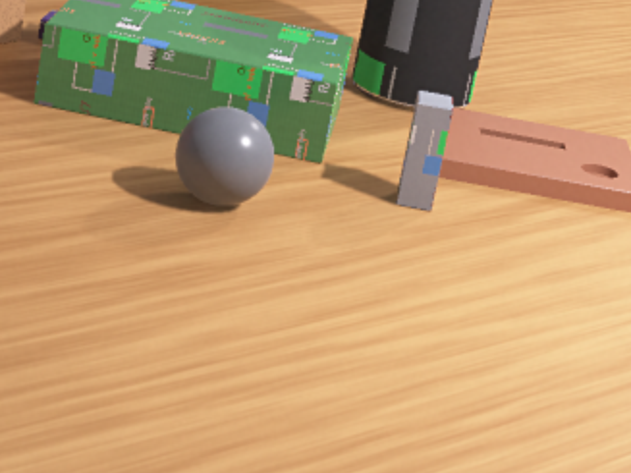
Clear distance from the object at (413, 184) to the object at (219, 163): 7 centimeters
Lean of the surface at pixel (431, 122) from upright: 0°
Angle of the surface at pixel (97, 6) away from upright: 90°
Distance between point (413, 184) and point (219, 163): 11 centimeters
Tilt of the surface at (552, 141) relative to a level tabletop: 0°
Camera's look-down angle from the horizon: 21°
